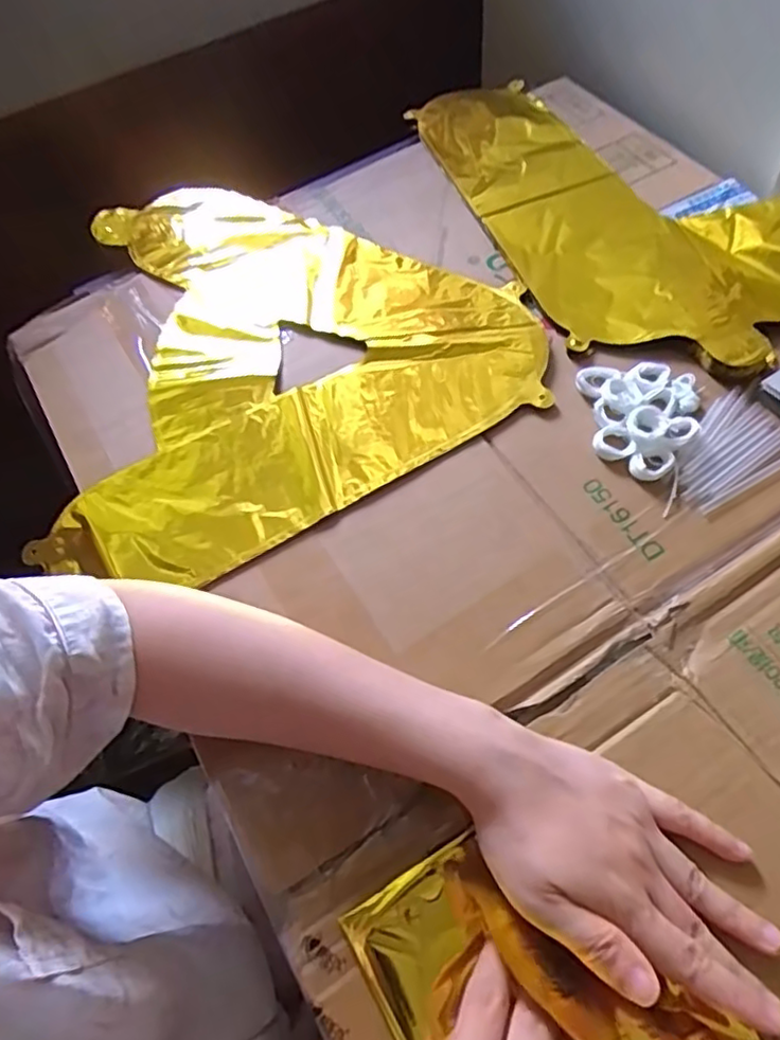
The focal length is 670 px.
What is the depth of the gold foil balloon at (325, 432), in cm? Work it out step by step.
Endpoints: (24, 558), (547, 336)
Real span ≈ 43.0 cm
Span in pixels = √((547 - 24)² + (558 - 336)²) = 568 px
Depth = focal length · real span / span in pixels = 670 · 43.0 / 568 = 50.7 cm
